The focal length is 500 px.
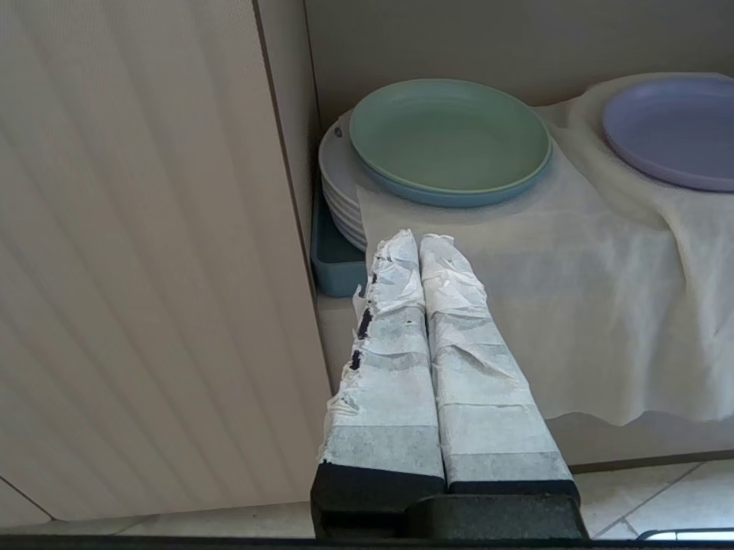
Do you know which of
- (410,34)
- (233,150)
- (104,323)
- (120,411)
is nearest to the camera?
(233,150)

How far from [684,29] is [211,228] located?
653 millimetres

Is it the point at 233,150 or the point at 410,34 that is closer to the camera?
the point at 233,150

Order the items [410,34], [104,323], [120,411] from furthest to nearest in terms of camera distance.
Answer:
[410,34]
[120,411]
[104,323]

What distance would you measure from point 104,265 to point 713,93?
2.061 feet

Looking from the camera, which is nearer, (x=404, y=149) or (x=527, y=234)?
(x=527, y=234)

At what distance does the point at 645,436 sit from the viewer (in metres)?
0.65

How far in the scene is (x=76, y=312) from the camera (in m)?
0.39

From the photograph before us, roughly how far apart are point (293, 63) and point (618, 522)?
0.71m

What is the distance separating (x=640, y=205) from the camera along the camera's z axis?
0.45m

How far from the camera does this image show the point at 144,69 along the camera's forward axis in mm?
277

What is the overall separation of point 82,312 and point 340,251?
0.21m

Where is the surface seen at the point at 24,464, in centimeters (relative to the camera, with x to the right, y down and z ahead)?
(-35.4, 19.5, 51.4)

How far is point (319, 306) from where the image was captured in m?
0.45

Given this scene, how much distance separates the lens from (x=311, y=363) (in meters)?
0.45

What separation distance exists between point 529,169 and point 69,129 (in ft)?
1.21

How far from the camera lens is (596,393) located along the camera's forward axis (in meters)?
0.52

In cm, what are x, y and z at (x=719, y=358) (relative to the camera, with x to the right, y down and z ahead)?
(35.4, 8.4, 48.9)

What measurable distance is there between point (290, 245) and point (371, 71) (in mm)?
388

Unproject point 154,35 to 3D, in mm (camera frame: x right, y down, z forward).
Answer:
(-112, -127, 266)

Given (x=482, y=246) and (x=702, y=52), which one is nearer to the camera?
(x=482, y=246)

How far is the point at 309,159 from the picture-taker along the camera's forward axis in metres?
0.47

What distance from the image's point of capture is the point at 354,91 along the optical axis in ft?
2.23
